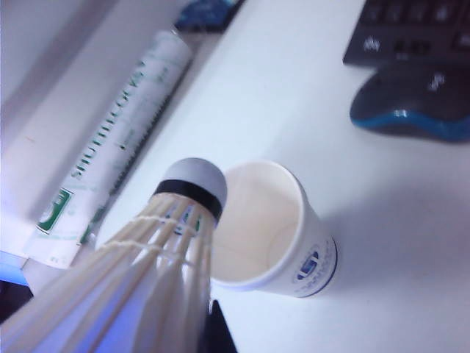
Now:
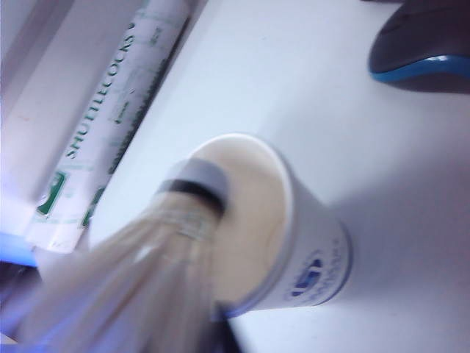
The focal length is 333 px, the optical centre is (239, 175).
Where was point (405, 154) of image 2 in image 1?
[378, 182]
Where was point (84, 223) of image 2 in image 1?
[82, 241]
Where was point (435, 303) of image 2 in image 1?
[401, 293]
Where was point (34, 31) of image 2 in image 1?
[50, 62]
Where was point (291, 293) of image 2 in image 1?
[297, 276]
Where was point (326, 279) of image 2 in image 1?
[320, 270]
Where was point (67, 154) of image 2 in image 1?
[72, 175]
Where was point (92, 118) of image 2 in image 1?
[99, 143]
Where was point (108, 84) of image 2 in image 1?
[115, 114]
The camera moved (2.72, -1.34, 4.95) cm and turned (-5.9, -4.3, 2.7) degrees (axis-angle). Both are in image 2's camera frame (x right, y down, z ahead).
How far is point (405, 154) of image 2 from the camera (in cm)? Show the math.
Same point in image 1: (378, 182)
Lens distortion: small
With the camera's turn undone = (378, 182) rotated by (5.9, 4.3, -2.7) degrees = (408, 140)
Disparity in y = 140 - 154 = -14 px
Pixels from centre = 140 - 175 = -35 px
Depth = (focal length * move down - pixels from centre * move ahead) / disparity = (333 * (-1.34) - (-35) * 4.95) / (-14) = (-446.22 - (-173.25)) / (-14) = -272.97 / (-14) = 19.5 cm
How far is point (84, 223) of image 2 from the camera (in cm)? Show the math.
Same point in image 1: (82, 241)
Lens distortion: small
With the camera's turn undone = (82, 241) rotated by (5.9, 4.3, -2.7) degrees = (116, 211)
Disparity in x = 116 - 84 = 32 px
Pixels from centre = 116 - 239 = -123 px
Depth = (focal length * move right - pixels from centre * move ahead) / disparity = (333 * 2.72 - (-123) * 4.95) / 32 = (905.76 - (-608.85)) / 32 = 1514.61 / 32 = 47.3 cm
